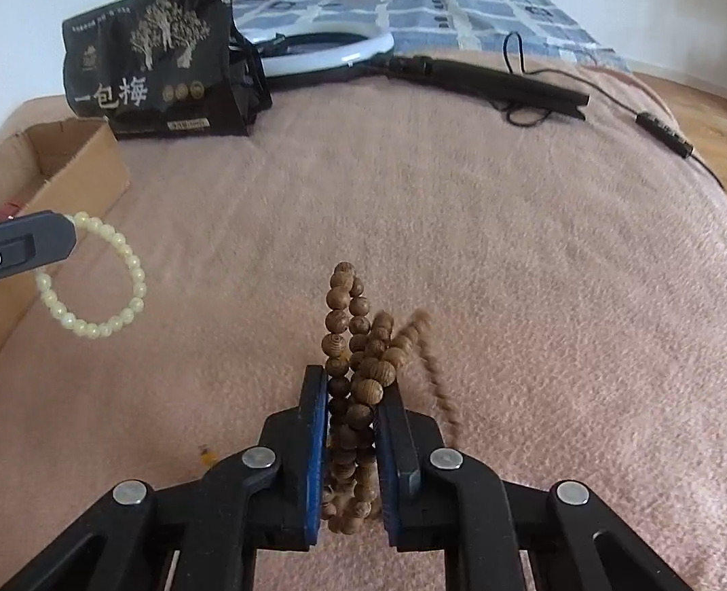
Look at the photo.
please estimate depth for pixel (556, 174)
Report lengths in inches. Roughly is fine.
11 in.
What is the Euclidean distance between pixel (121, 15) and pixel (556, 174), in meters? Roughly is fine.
0.42 m.
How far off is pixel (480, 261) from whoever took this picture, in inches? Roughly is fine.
9 in.
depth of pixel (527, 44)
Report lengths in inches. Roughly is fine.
20 in.
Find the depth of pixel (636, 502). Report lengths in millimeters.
141 mm.
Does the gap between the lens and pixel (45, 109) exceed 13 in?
Yes.
